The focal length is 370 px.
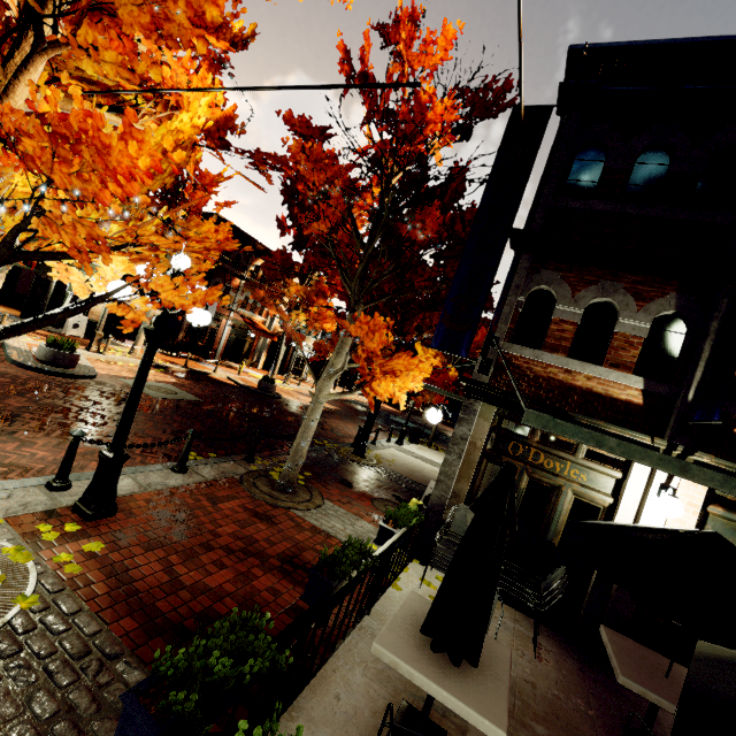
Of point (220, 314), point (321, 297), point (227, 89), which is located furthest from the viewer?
point (220, 314)

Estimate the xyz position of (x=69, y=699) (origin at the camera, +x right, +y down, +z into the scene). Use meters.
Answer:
(-2.22, 2.47, 2.74)

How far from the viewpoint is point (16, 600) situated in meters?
3.34

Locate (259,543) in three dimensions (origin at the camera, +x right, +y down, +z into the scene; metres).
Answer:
(-1.67, 2.69, 5.64)

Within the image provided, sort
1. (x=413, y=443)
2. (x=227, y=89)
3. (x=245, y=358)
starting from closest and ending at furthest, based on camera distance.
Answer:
(x=227, y=89) < (x=413, y=443) < (x=245, y=358)

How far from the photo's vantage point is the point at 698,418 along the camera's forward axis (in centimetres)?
513

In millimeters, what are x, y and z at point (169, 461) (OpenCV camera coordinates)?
(-4155, 1963, 7707)

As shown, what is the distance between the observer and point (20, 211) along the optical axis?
2973 mm

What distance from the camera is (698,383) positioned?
5.48 meters

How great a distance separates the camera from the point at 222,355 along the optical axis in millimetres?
28484

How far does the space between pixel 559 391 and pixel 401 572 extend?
404 centimetres

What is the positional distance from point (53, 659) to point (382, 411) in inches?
1208

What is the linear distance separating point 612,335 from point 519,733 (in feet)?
18.4

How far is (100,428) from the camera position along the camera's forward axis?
322 inches

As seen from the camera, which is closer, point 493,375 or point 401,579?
point 401,579

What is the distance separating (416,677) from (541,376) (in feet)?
16.4

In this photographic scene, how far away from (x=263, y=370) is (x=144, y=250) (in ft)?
95.3

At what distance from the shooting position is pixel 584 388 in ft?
20.3

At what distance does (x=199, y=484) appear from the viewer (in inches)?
271

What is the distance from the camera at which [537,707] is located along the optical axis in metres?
4.24

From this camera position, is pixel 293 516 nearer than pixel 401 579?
No

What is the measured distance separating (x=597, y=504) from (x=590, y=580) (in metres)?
1.18

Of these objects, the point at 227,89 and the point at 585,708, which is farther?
the point at 585,708
